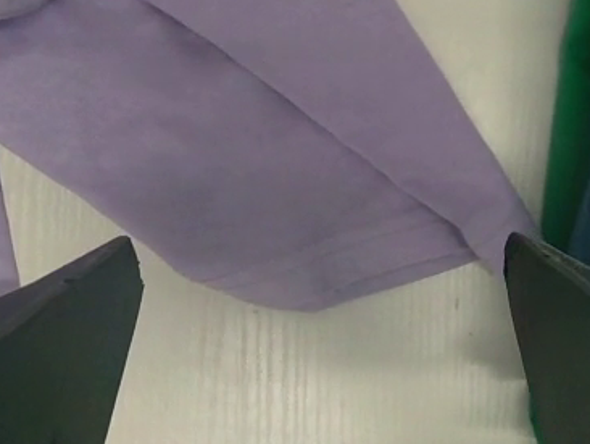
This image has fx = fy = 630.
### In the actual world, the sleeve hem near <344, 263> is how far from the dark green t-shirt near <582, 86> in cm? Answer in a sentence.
The vector from the sleeve hem near <344, 263> to the dark green t-shirt near <582, 86> has a length of 11.5 cm.

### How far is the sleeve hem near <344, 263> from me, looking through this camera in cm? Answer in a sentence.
The camera sees the sleeve hem near <344, 263> at a depth of 25.3 cm.

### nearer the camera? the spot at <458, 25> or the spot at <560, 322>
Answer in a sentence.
Depth-wise, of the spot at <458, 25> and the spot at <560, 322>, the nearer is the spot at <560, 322>.

